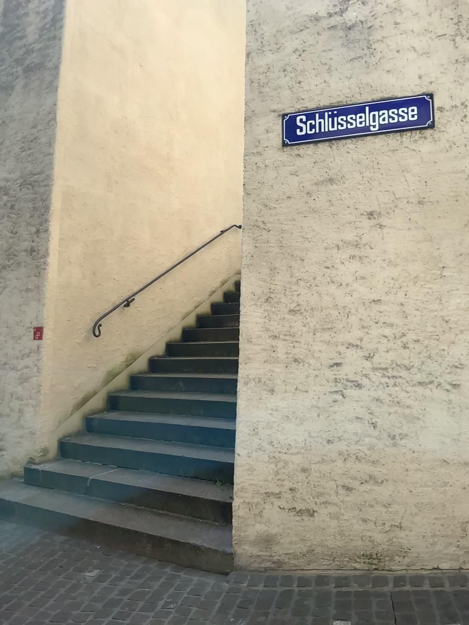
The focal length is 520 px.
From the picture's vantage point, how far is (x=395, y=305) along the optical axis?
3.00 metres

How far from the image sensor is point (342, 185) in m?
3.16

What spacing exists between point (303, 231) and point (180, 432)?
2.38 meters

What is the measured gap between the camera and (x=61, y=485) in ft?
14.3

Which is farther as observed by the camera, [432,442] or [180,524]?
[180,524]

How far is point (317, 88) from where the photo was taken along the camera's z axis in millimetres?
3270

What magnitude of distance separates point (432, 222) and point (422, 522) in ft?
5.49

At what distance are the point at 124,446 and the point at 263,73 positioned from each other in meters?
3.26

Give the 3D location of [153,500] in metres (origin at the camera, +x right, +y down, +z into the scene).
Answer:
(-0.61, 1.42, 3.91)

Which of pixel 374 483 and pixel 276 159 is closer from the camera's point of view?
pixel 374 483

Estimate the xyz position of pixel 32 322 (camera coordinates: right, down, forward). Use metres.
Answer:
(-1.90, 0.11, 4.86)

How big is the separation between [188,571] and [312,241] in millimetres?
2147

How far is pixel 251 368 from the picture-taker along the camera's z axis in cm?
318

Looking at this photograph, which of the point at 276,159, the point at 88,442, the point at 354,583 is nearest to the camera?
the point at 354,583

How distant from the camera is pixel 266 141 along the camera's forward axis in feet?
10.9

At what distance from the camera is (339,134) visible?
10.5 feet

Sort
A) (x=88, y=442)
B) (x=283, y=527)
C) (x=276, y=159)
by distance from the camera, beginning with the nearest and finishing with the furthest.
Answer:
(x=283, y=527)
(x=276, y=159)
(x=88, y=442)

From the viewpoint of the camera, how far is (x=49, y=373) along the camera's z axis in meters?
4.91

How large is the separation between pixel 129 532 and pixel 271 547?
117 centimetres

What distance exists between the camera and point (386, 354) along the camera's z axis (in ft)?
9.82

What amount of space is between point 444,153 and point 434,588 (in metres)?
2.36

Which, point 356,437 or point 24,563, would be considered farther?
point 24,563

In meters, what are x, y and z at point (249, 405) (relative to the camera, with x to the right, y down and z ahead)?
(0.08, 0.57, 3.16)
